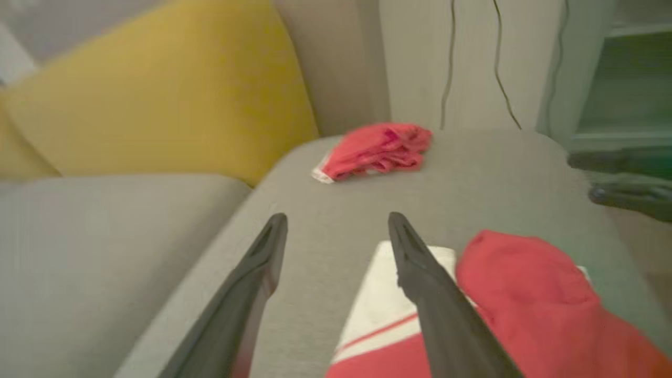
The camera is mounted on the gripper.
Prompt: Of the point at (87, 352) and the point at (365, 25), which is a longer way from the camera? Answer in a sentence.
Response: For the point at (87, 352) versus the point at (365, 25), the deeper object is the point at (365, 25).

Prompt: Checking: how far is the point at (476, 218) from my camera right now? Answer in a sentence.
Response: The range from the camera to the point at (476, 218) is 11.2 inches.

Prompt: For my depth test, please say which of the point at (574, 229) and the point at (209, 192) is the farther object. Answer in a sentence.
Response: In this photo, of the point at (574, 229) and the point at (209, 192), the more distant one is the point at (209, 192).

